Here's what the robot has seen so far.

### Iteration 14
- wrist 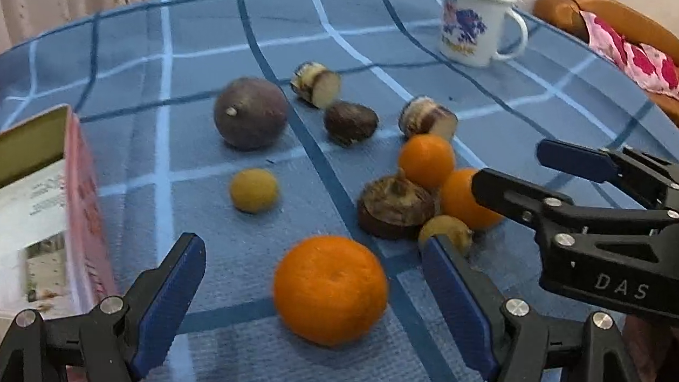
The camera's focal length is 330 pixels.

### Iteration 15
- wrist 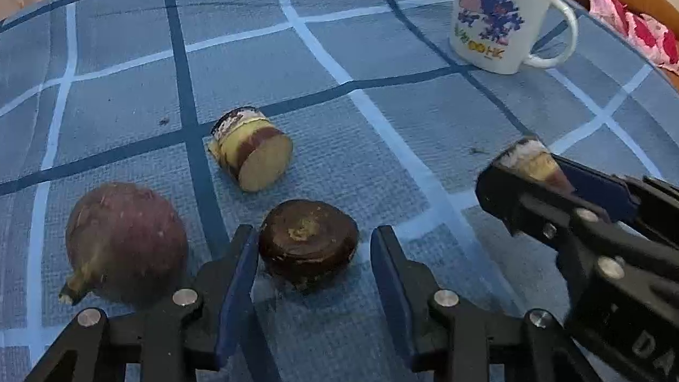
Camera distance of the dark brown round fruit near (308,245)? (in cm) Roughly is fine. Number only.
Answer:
12
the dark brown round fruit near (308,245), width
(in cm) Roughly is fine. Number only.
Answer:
4
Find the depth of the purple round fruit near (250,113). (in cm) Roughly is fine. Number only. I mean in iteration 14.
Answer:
20
